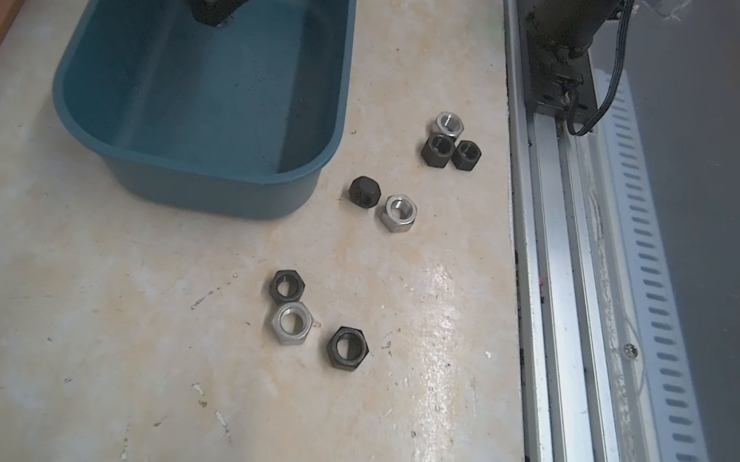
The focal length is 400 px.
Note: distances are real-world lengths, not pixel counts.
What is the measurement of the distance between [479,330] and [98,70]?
295 millimetres

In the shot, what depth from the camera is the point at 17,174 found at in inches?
9.62

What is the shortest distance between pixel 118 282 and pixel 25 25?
0.21 metres

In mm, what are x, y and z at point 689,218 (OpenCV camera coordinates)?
(281, -9, 378)

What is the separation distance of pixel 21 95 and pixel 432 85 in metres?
0.32

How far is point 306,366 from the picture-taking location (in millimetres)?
240

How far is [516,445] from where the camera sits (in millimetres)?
253

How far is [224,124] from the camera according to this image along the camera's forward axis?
299mm

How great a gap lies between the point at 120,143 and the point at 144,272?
9.1 cm

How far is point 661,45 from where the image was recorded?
0.48m

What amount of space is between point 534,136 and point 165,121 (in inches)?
12.19

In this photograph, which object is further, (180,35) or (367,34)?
(367,34)

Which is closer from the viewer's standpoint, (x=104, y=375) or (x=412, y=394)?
(x=104, y=375)

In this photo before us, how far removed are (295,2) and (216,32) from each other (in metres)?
0.08

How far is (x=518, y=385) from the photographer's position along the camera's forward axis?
0.888ft

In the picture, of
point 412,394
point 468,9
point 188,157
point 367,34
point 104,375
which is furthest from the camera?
point 468,9

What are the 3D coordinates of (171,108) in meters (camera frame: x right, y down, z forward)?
(-0.149, -0.085, 0.293)

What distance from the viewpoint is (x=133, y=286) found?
0.23 m

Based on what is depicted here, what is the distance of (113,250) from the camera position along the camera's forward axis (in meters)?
0.24

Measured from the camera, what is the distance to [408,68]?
0.38m

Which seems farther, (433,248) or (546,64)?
(546,64)

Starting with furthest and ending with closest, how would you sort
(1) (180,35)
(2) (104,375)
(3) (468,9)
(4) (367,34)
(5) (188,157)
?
(3) (468,9) > (4) (367,34) > (1) (180,35) > (5) (188,157) > (2) (104,375)

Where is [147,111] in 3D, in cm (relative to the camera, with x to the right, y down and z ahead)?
(-16.4, -8.1, 28.6)
